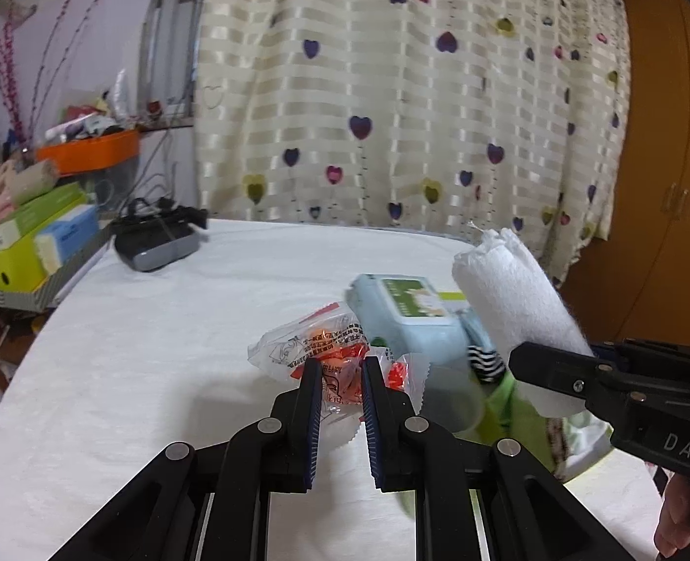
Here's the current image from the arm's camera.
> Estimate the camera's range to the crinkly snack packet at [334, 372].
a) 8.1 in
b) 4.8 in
b
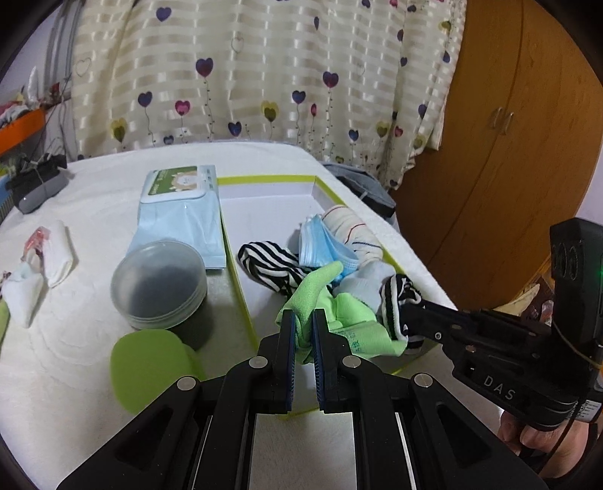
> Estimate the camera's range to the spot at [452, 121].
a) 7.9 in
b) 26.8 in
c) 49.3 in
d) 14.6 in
b
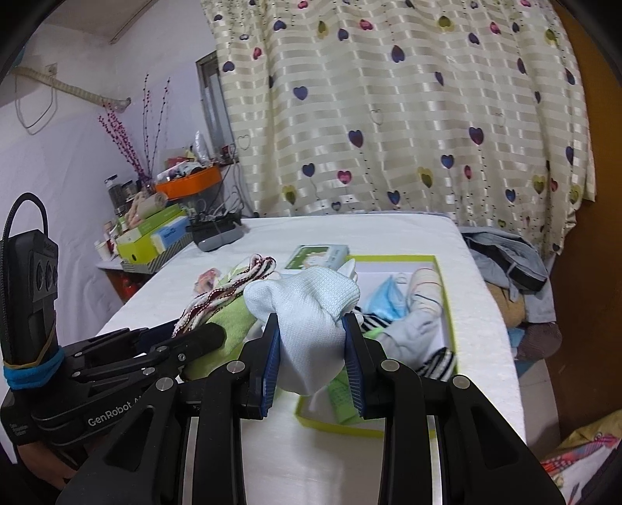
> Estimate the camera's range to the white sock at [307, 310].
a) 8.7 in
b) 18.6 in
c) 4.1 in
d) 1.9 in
c
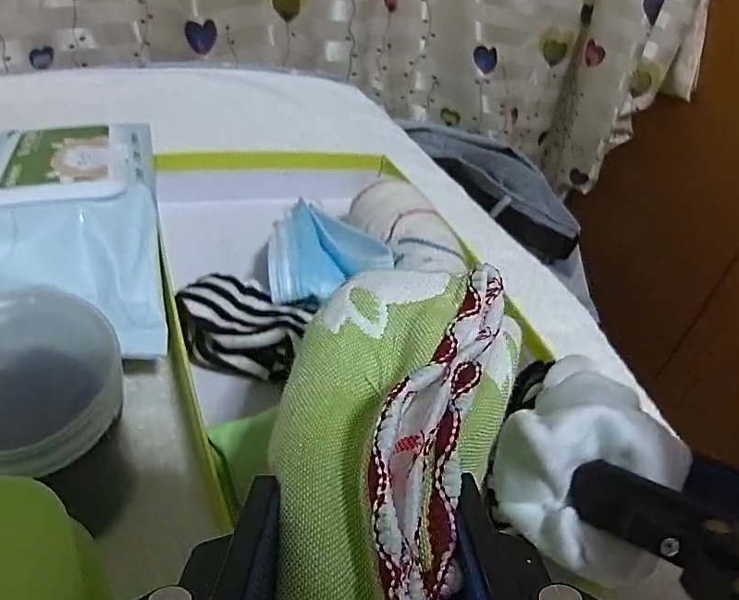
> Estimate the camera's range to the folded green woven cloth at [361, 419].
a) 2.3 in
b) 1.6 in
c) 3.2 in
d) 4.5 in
d
